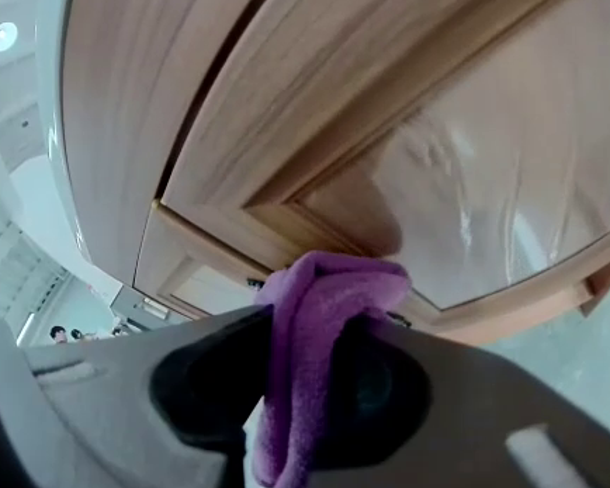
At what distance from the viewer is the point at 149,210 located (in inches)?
4.50

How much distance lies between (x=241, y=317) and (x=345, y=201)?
0.070 meters

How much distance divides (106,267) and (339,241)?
0.342 m

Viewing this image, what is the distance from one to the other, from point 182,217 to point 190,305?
242 millimetres

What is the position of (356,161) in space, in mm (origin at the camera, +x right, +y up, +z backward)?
(21, 33, -80)

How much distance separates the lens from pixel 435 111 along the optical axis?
0.192 ft

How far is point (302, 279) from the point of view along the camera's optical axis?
0.100 meters

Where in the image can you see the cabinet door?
(477,124)

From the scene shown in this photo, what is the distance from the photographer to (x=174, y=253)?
153 mm

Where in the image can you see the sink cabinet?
(405, 10)

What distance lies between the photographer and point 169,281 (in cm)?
22.3

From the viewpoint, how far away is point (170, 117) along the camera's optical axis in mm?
64

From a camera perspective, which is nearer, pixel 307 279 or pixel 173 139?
pixel 173 139

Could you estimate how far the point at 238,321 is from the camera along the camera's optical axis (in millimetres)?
86

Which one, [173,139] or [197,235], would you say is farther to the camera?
[197,235]

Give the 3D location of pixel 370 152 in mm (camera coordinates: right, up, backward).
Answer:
(26, 35, -76)

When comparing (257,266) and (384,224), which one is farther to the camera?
(257,266)

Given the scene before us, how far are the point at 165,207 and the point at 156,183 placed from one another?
0.058 ft

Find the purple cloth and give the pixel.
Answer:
(329, 293)

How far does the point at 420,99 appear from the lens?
0.055 meters
